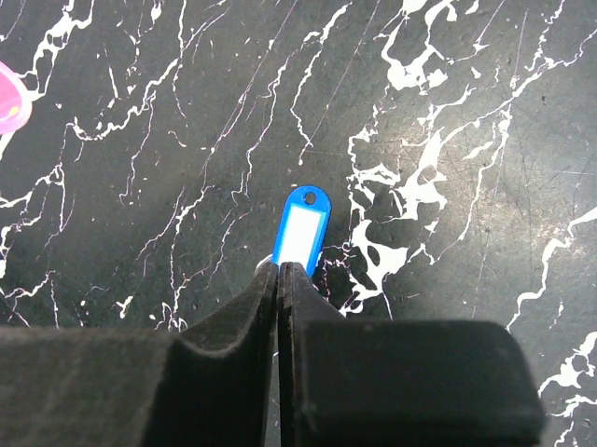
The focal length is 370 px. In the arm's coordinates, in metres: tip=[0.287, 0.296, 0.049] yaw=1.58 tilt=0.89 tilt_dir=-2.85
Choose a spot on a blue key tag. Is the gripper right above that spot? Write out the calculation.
Blue key tag: at (308, 209)
Where the gripper would land: (302, 258)
Gap right in the picture ≈ 0.004 m
Gap up in the picture ≈ 0.024 m
Picture right, in the arm's axes = (cos(yaw), sin(yaw)) = (cos(1.58), sin(1.58)) = (-0.009, 1.000)
Picture up, in the arm's axes = (-sin(yaw), cos(yaw)) = (-1.000, -0.009)
Move = gap right * picture right + gap up * picture up = 0.004 * (-0.009, 1.000) + 0.024 * (-1.000, -0.009) = (-0.024, 0.004) m
Goal = tip + move = (0.287, 0.296) + (-0.024, 0.004) = (0.263, 0.300) m
Distance to move = sqrt((-0.024)^2 + 0.004^2) = 0.024 m
Lined up (within 0.02 m)? 0.024 >= 0.02, so no
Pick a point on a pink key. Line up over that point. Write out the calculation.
Pink key: at (15, 107)
Where the gripper would land: (302, 258)
Gap right in the picture ≈ -0.183 m
Gap up in the picture ≈ 0.087 m
Picture right, in the arm's axes = (cos(yaw), sin(yaw)) = (cos(1.58), sin(1.58)) = (-0.009, 1.000)
Picture up, in the arm's axes = (-sin(yaw), cos(yaw)) = (-1.000, -0.009)
Move = gap right * picture right + gap up * picture up = -0.183 * (-0.009, 1.000) + 0.087 * (-1.000, -0.009) = (-0.085, -0.184) m
Goal = tip + move = (0.287, 0.296) + (-0.085, -0.184) = (0.202, 0.112) m
Distance to move = sqrt((-0.085)^2 + (-0.184)^2) = 0.203 m
Lined up before moving (within 0.02 m)? 0.203 >= 0.02, so no
